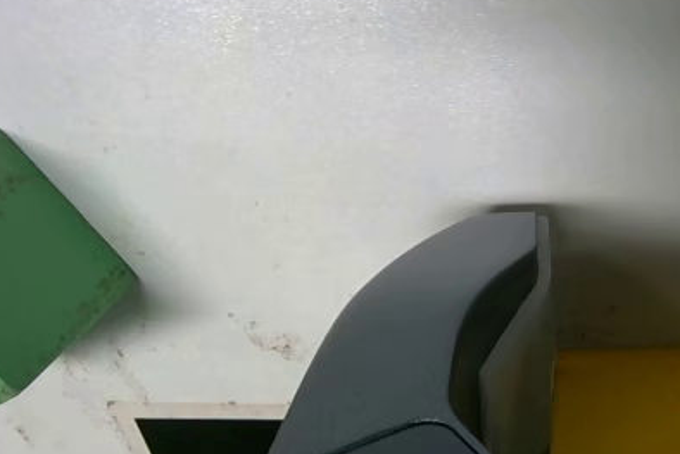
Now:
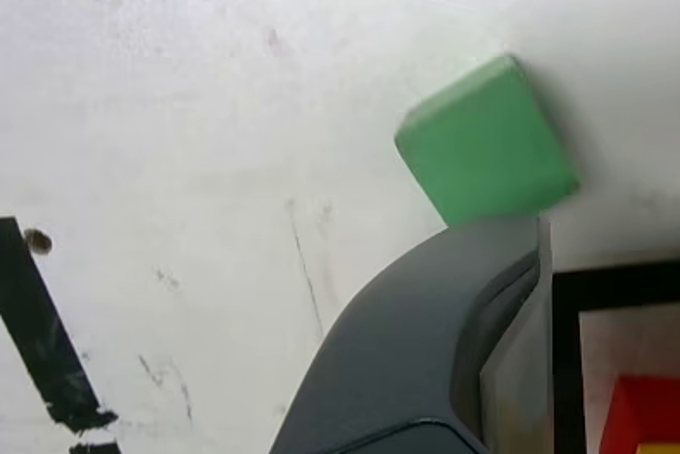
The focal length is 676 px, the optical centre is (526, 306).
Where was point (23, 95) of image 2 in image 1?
out of view
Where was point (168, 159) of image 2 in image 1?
out of view
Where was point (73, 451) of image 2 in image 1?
out of view
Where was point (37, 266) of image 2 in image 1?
out of view
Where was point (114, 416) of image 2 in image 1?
out of view
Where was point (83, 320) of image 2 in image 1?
out of view
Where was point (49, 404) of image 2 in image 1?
out of view
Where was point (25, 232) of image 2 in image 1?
out of view
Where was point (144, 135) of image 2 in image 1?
out of view
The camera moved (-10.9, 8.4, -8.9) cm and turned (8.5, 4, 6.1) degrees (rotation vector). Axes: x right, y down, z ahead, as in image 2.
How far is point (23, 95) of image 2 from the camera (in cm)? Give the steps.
In image 1: out of view, so can't triangulate
Depth by eye ≈ 21.1 cm
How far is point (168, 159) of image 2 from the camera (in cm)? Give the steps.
In image 1: out of view, so can't triangulate
Depth by eye ≈ 22.3 cm
